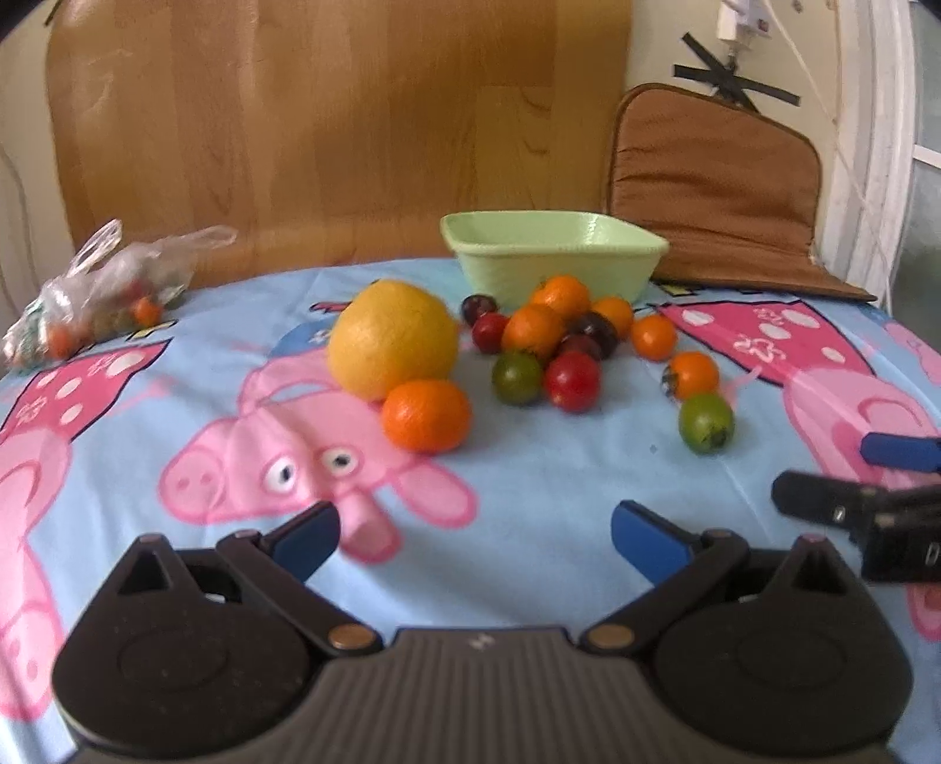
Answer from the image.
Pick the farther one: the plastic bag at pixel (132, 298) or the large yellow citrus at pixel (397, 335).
the plastic bag

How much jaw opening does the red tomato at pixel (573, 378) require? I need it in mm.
about 29 mm

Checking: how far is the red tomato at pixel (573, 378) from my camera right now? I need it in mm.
about 208 mm

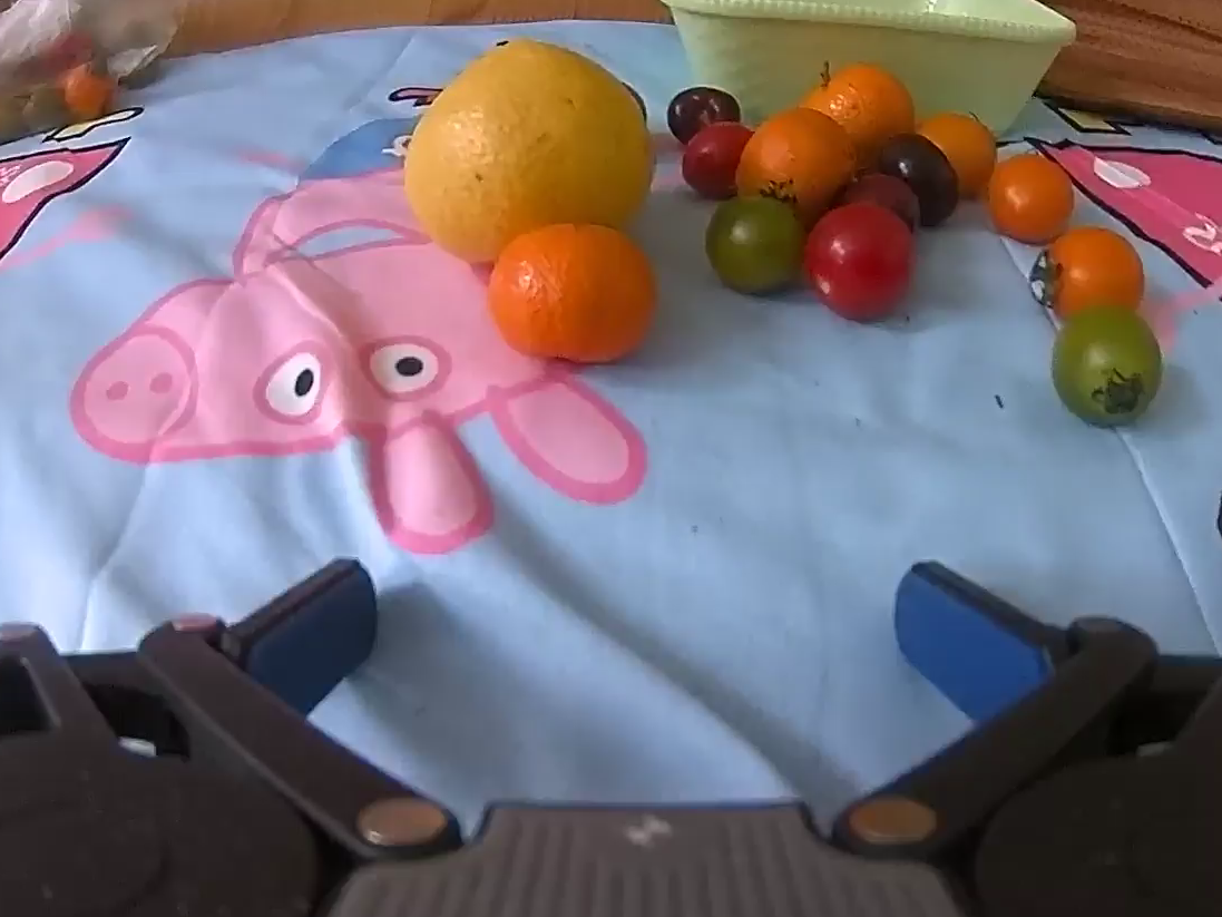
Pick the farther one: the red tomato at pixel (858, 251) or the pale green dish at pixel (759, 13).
the pale green dish

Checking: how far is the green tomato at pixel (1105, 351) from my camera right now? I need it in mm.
about 173 mm

